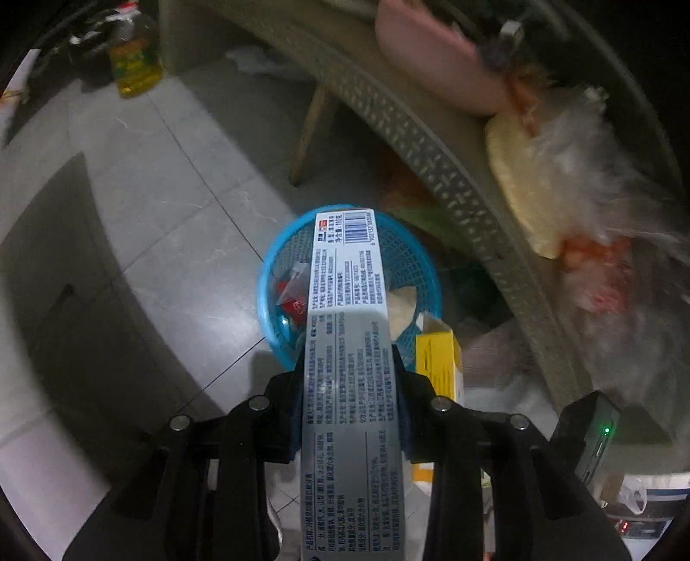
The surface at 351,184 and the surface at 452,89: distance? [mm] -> 403 mm
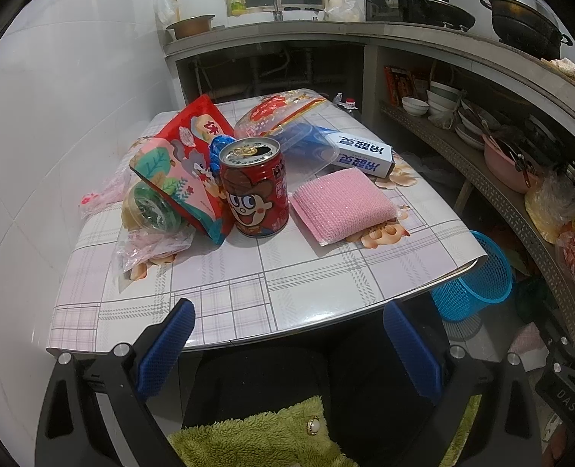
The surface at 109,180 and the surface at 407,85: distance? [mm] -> 1258 mm
